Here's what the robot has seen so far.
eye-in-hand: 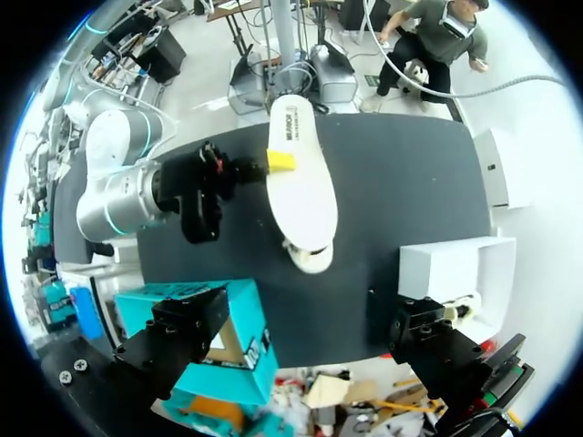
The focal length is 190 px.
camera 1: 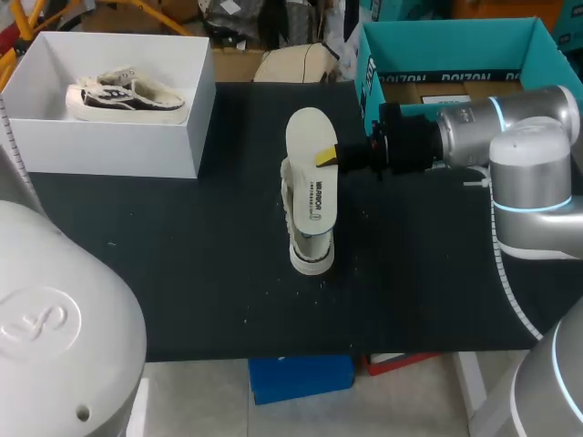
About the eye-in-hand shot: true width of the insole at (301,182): 8.1 cm
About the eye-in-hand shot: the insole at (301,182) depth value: 23.9 cm
